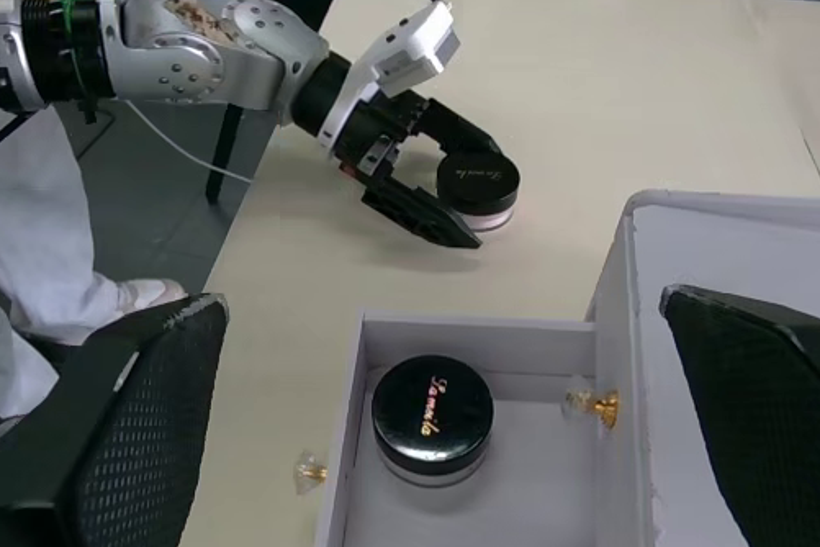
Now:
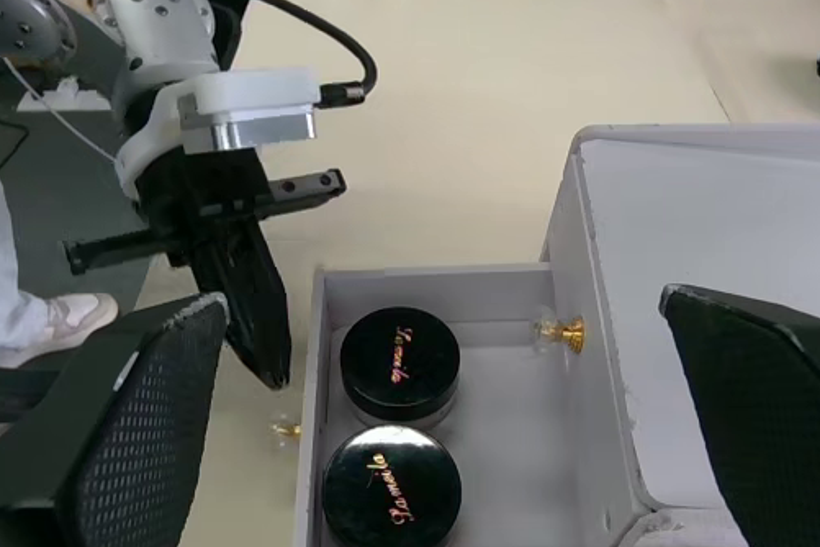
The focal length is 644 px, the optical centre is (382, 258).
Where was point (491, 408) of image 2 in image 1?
[523, 466]
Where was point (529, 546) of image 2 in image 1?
out of view
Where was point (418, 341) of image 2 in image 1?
[452, 393]
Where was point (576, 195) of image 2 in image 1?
[625, 263]
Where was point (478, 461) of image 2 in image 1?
[504, 520]
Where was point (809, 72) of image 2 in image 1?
out of view
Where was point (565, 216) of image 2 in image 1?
[614, 283]
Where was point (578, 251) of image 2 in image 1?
[622, 326]
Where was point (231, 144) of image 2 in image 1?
moved
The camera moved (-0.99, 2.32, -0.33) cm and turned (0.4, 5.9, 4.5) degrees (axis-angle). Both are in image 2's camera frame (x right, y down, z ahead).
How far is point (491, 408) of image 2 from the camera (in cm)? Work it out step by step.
Same point in image 1: (523, 466)
Lens distortion: small
Corrected for the turn = (523, 466) rotated by (-0.4, -5.9, -4.5) degrees = (471, 458)
Disparity in y = 458 - 408 = 50 px
Pixels from centre = 458 - 258 = 200 px
Depth = (focal length * move down - pixels from centre * move ahead) / disparity = (644 * 2.32 - 200 * (-0.33)) / 50 = (1494.08 - (-66)) / 50 = 1560.08 / 50 = 31.2 cm
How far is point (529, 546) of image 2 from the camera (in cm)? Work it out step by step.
Same point in image 1: out of view, so can't triangulate
Depth: about 26.8 cm
